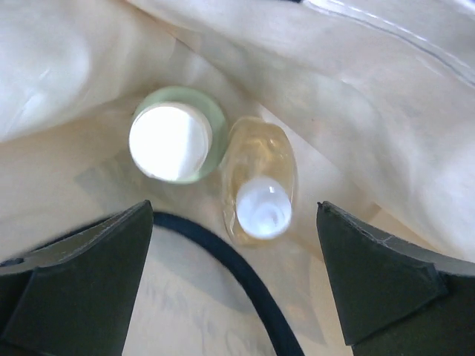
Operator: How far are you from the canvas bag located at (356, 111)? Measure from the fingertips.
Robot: 116 millimeters
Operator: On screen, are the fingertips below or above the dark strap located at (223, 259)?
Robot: above
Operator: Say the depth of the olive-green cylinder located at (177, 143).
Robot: 171 millimeters
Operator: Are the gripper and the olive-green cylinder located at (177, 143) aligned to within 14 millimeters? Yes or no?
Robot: no
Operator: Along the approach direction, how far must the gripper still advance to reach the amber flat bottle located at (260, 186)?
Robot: 16 millimeters
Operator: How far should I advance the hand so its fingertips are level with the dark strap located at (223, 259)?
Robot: 18 millimeters
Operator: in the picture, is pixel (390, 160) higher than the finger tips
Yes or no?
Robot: yes
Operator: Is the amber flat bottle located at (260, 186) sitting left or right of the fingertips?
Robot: right
